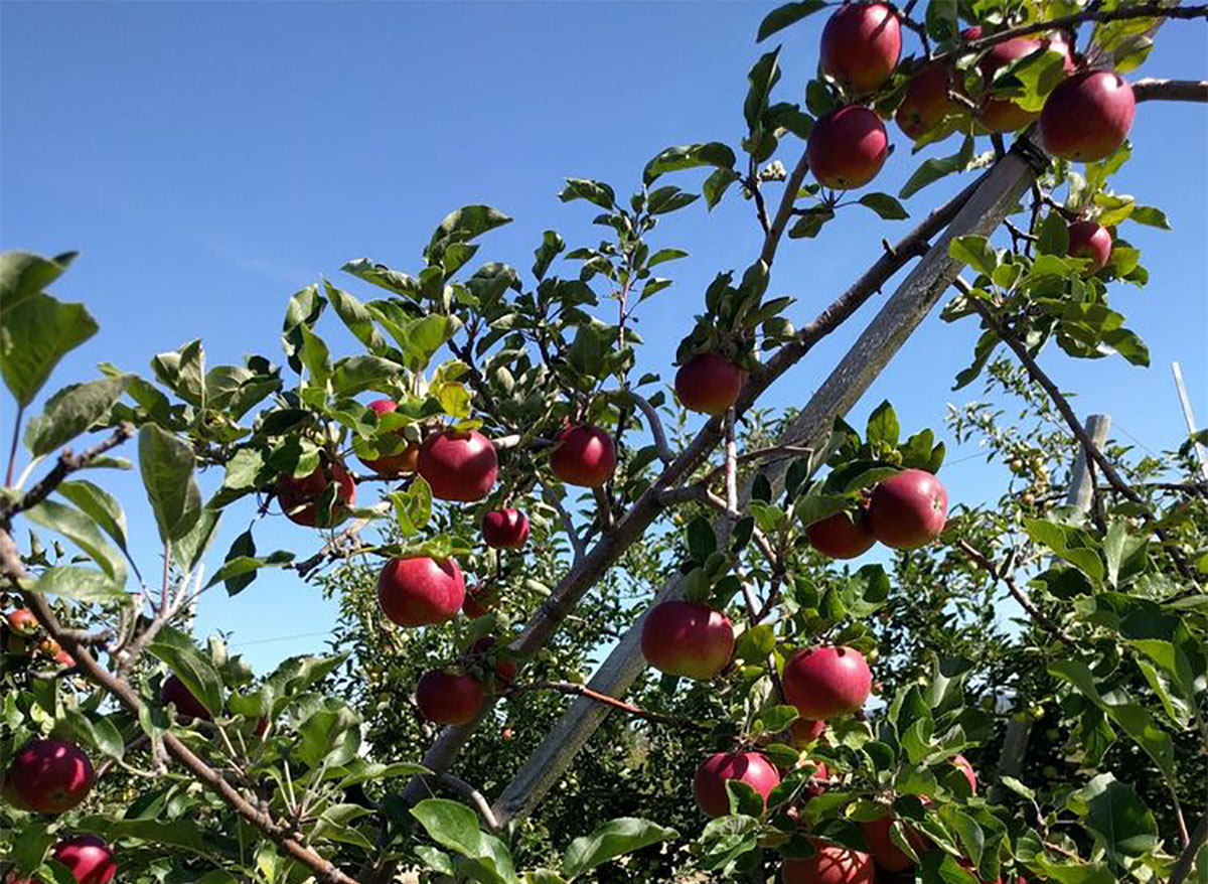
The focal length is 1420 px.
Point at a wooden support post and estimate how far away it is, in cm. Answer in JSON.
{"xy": [774, 471], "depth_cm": 135.7}
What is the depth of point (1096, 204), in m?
1.467
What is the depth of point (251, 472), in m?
1.156
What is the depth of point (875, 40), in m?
1.280
